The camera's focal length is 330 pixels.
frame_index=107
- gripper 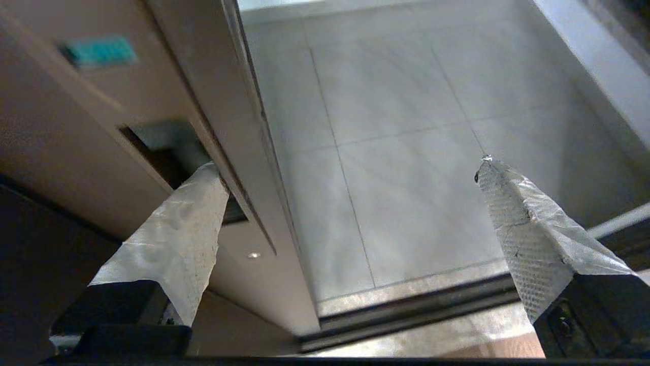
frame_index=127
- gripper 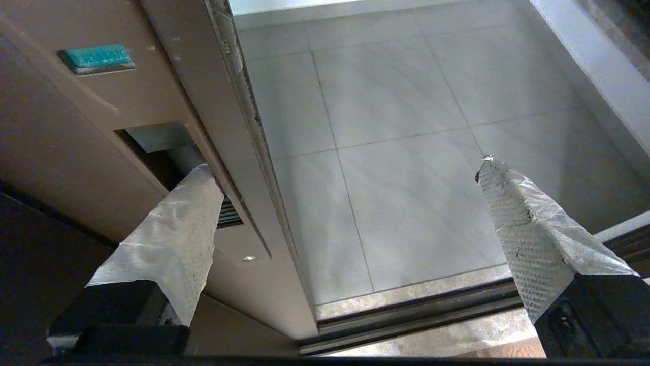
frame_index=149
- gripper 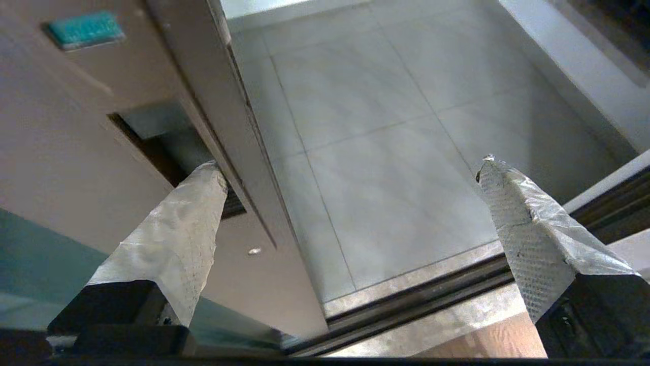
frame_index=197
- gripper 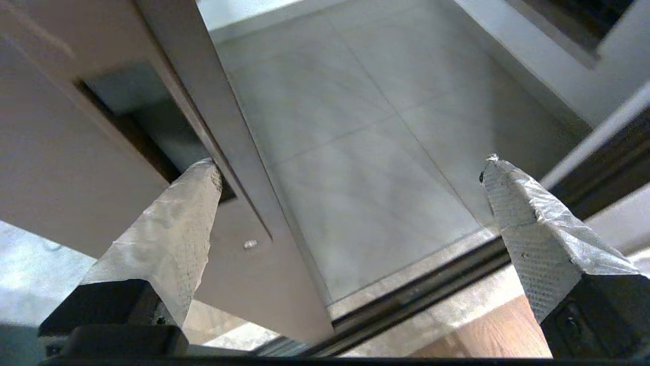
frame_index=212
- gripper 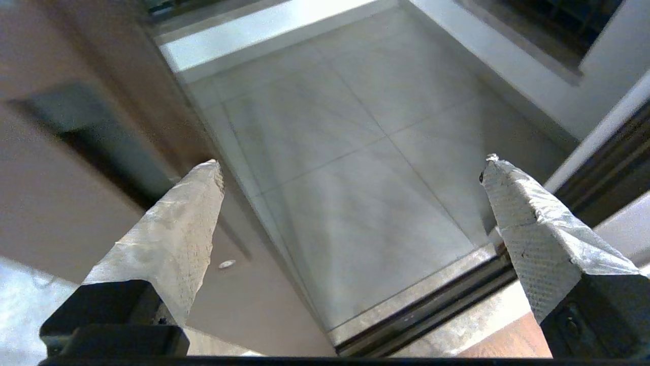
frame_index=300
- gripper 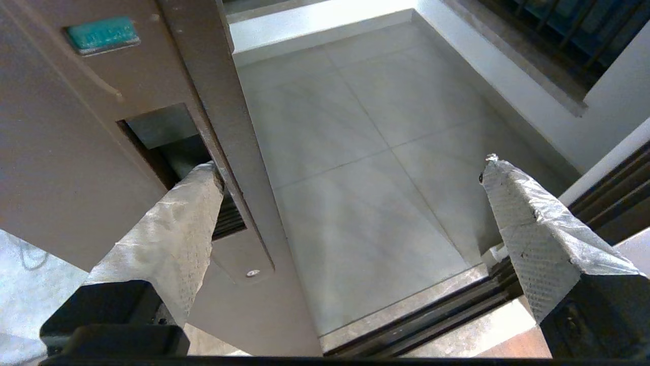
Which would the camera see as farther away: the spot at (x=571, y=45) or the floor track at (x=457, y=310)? the spot at (x=571, y=45)
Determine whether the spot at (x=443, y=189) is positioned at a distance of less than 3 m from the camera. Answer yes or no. yes
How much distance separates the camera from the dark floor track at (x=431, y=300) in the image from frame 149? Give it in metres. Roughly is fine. 1.2 m
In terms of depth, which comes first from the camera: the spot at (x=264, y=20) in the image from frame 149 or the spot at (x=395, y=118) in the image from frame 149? the spot at (x=395, y=118) in the image from frame 149
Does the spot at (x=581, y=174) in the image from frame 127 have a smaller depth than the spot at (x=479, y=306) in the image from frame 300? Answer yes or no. no
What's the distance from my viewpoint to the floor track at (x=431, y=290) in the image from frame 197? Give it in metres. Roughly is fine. 1.2 m
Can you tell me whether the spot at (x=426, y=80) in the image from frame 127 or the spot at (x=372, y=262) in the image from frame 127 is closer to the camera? the spot at (x=372, y=262) in the image from frame 127
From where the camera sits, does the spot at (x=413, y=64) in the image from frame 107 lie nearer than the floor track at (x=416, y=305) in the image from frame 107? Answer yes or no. no
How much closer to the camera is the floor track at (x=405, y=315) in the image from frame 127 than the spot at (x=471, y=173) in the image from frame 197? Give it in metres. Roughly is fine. 0.2 m
